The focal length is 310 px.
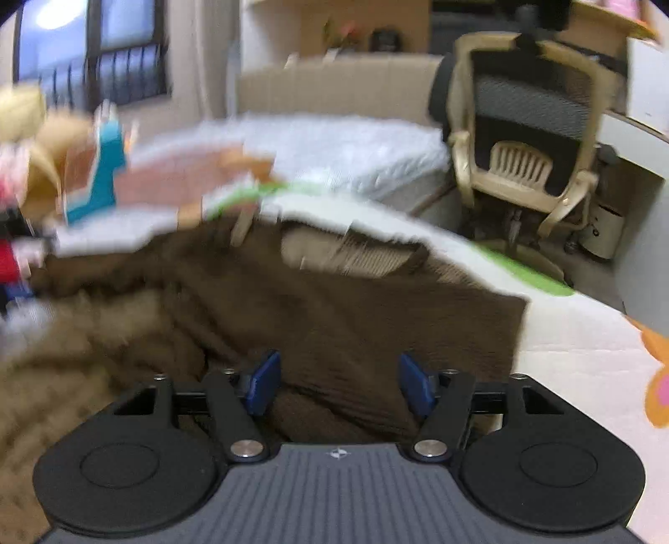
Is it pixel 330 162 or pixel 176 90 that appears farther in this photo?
pixel 176 90

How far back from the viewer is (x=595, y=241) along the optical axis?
48.98 inches

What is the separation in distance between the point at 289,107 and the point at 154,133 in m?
1.389

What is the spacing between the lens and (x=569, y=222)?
0.734 meters

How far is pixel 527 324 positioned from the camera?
0.203 meters

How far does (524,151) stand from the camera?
0.737 metres

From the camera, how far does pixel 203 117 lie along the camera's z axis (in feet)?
7.354

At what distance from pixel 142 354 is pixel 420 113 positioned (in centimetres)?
132.5

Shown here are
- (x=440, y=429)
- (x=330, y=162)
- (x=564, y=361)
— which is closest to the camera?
(x=440, y=429)

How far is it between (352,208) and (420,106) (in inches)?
41.37

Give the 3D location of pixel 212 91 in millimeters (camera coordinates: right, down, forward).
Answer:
(-1083, -1659, 2110)

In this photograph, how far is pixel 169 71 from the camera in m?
1.821

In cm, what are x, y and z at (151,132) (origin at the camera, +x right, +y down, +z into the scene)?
(-156.3, -127.0, 200.5)

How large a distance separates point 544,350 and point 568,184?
2.600 ft

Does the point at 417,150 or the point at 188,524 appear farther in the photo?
the point at 417,150

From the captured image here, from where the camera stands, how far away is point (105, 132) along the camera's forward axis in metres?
0.410

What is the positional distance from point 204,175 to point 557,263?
1495 millimetres

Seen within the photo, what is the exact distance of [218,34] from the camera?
1.825m

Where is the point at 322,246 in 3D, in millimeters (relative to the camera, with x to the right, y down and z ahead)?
(-16, -36, 278)

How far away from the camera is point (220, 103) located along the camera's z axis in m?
2.214

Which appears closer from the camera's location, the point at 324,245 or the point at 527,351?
the point at 527,351

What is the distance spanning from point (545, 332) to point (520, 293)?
44 mm

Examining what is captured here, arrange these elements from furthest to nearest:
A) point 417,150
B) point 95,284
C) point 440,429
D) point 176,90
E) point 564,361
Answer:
point 176,90 > point 417,150 > point 95,284 > point 564,361 > point 440,429
